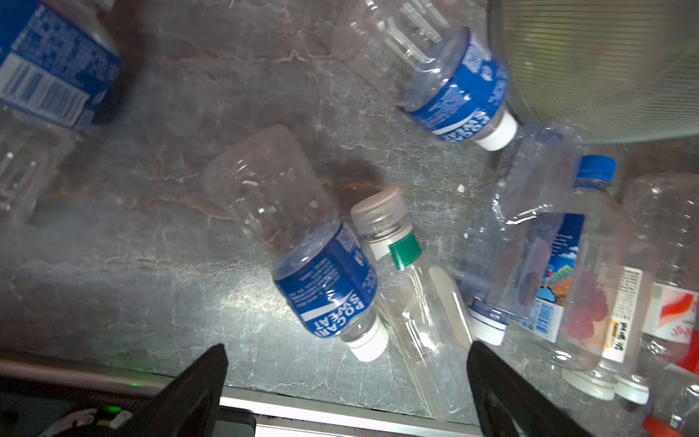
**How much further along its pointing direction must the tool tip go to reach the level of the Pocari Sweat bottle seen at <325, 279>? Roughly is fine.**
The approach-axis offset between the TCP and the Pocari Sweat bottle seen at <325, 279> is 0.05 meters.

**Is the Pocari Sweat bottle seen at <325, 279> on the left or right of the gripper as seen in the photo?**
Aligning the TCP with the Pocari Sweat bottle seen at <325, 279> requires a shift to the left.

